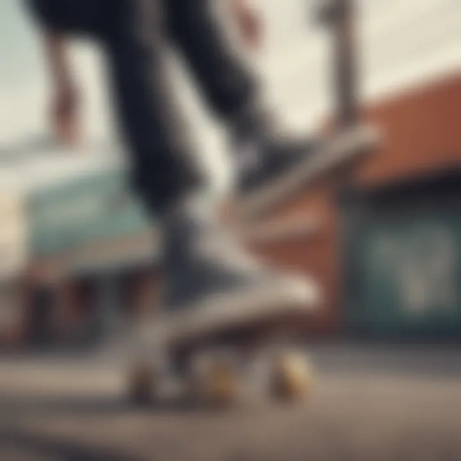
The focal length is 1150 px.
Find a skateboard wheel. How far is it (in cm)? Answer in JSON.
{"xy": [216, 384], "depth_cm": 193.9}
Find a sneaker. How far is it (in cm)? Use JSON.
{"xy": [222, 283], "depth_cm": 180.2}
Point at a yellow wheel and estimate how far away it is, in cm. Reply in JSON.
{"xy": [291, 378], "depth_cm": 187.2}
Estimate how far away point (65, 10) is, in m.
1.860
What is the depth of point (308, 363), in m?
1.921
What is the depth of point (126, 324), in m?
1.783
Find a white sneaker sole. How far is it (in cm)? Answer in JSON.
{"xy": [309, 169], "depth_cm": 181.4}
